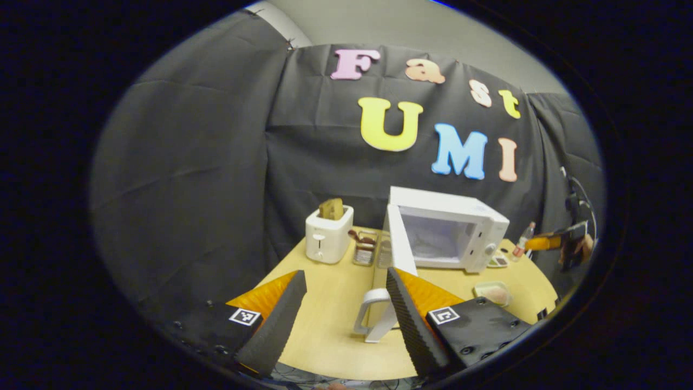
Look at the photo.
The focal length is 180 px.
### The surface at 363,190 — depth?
about 89.1cm

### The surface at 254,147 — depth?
about 73.7cm

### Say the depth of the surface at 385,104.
about 77.5cm

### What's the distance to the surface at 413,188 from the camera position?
about 88.2cm

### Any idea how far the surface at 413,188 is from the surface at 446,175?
about 21.6cm

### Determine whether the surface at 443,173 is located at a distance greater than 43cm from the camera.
yes

